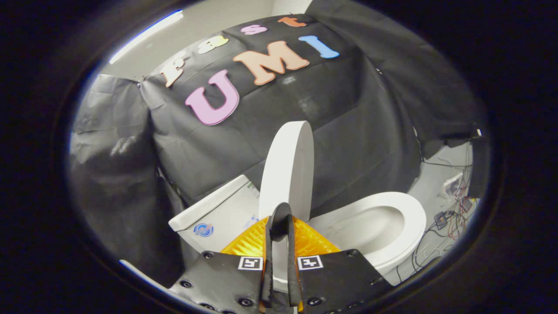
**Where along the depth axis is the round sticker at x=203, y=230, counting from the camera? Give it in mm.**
Depth: 236 mm.

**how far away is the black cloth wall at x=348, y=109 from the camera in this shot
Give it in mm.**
About 618 mm.

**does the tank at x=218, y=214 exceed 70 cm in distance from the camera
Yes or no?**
No.

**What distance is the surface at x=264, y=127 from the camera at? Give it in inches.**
It's roughly 25.1 in from the lens.

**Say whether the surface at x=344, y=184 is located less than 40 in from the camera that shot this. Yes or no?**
Yes.

